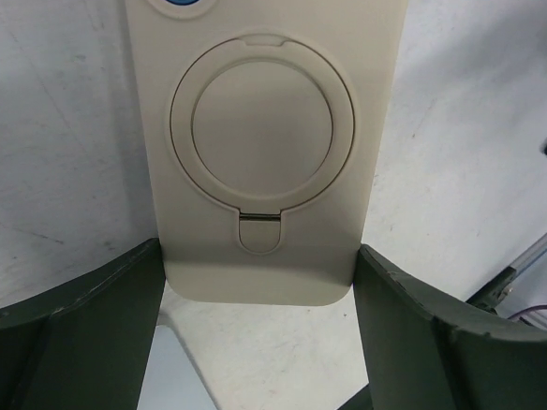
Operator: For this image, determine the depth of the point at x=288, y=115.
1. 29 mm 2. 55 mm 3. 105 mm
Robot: 3.
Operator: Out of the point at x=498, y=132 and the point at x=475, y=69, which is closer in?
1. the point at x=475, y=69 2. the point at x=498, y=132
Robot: 1.
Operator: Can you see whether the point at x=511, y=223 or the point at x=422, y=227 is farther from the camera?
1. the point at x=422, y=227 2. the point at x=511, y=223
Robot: 2.
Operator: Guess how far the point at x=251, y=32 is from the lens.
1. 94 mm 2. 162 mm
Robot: 1.
